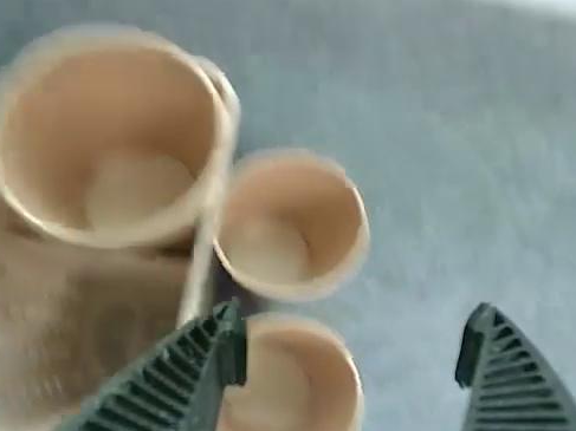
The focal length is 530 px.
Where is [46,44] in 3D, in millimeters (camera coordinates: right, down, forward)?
(-163, -116, 358)

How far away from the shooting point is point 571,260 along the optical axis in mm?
361

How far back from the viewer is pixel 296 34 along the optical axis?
38.2 centimetres

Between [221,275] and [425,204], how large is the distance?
0.143 m

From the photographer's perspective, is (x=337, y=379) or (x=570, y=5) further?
(x=570, y=5)

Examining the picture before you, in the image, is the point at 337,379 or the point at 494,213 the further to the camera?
the point at 494,213

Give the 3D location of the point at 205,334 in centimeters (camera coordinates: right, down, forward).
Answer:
(-1.7, 2.5, 11.1)

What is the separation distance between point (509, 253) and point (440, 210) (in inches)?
2.08

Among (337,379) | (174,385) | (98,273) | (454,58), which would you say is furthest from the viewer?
(454,58)

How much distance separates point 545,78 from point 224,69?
237 millimetres

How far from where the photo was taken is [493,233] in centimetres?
36.0

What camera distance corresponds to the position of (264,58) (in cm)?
37.4

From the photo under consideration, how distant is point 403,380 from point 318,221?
11.1 centimetres

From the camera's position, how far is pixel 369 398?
324mm

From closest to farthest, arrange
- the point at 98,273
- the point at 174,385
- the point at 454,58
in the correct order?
the point at 174,385 → the point at 98,273 → the point at 454,58

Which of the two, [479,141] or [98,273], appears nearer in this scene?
[98,273]

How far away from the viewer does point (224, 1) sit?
38.3 centimetres

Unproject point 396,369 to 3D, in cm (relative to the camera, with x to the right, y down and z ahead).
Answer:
(6.7, 9.4, 33.0)

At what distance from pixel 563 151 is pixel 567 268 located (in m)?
0.085

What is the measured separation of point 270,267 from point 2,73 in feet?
0.713

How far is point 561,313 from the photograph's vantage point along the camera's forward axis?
351mm

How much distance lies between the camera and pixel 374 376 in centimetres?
32.8

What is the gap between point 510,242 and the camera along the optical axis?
359 millimetres
